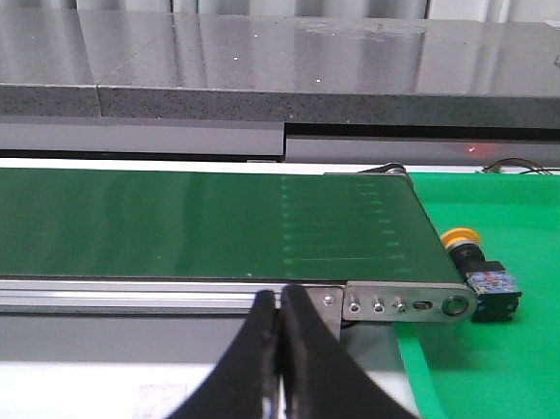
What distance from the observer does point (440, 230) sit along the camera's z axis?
48.0cm

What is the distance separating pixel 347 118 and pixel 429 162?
0.430ft

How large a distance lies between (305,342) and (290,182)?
0.330 metres

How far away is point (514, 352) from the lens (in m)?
0.341

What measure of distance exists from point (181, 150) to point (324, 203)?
29.5 cm

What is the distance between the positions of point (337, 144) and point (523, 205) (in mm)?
226

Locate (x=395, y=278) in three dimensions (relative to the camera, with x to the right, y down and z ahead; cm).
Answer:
(7.3, 4.4, 30.1)

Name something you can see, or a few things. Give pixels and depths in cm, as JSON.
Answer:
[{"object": "button", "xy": [473, 263], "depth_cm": 38.0}]

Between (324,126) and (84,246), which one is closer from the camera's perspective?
(84,246)

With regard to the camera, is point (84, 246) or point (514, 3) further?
point (514, 3)

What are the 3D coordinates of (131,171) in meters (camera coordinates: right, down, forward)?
(-0.132, -0.034, 0.422)

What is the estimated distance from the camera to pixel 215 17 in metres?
1.066

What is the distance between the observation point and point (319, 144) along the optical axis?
0.615 meters

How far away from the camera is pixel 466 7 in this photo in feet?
3.702

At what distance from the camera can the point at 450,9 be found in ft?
3.716

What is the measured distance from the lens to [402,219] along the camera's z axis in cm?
36.7

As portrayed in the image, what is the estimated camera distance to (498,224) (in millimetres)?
492

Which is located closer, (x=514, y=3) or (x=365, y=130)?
(x=365, y=130)
